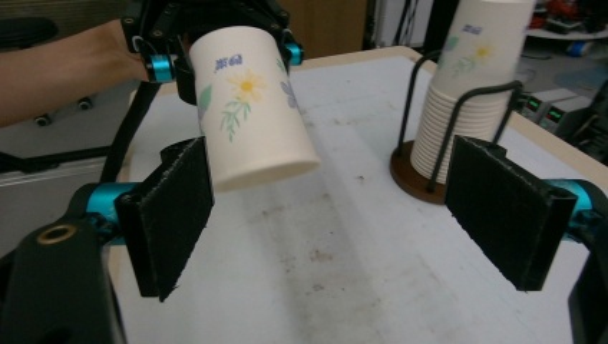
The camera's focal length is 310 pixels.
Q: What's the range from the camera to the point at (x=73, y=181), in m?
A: 1.349 m or so.
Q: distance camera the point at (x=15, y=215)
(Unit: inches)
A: The camera is 47.5 in from the point at (x=15, y=215).
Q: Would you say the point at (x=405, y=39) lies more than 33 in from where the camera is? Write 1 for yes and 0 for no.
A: 1
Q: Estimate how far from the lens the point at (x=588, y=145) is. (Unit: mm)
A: The depth is 1383 mm.
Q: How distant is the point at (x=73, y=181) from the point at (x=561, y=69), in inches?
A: Around 115.2 in, point to point.
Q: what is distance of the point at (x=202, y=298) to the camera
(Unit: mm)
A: Somewhere near 258 mm.
